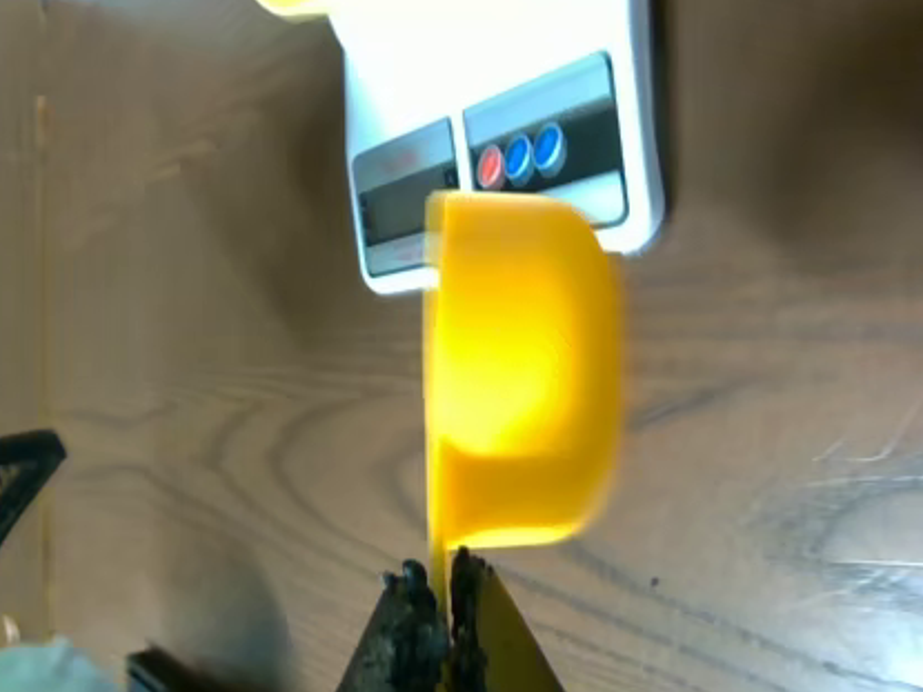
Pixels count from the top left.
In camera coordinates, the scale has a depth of 25.7 centimetres.
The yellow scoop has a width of 2.8 centimetres.
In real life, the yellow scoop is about 5.2 centimetres long.
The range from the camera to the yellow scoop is 10.1 centimetres.
